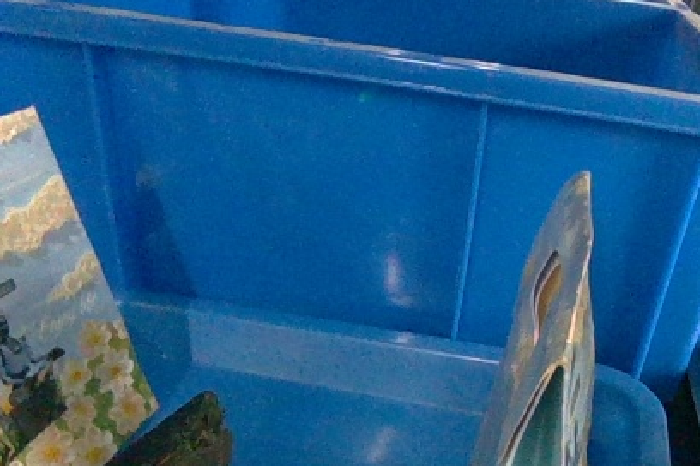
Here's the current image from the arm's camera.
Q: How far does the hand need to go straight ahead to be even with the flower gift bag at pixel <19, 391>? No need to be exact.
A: Approximately 13 cm.
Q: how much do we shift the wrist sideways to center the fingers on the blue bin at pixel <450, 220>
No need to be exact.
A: Estimate: 1 cm to the left.
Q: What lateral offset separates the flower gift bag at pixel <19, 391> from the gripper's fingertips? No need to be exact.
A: Just about 18 cm to the left.
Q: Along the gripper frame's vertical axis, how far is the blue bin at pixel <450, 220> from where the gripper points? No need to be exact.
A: You'd move 8 cm down.
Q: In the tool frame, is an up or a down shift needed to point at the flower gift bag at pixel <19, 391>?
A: Shift down.
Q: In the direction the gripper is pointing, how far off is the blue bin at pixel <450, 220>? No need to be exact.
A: Estimated 22 cm.
